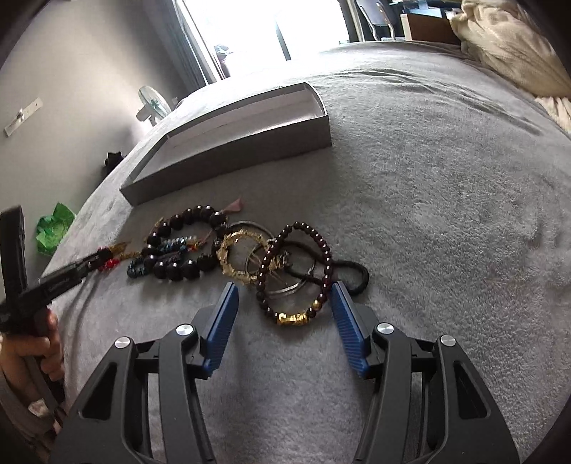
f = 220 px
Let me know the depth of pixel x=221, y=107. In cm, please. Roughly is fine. 34 centimeters.
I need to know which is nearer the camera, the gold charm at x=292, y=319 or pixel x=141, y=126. The gold charm at x=292, y=319 is in front.
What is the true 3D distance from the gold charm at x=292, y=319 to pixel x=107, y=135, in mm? Looks like 1913 millimeters.
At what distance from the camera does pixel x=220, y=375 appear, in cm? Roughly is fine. Its depth is about 10 centimeters.
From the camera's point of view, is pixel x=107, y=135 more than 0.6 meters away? yes
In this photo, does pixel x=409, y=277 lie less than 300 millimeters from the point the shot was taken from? yes
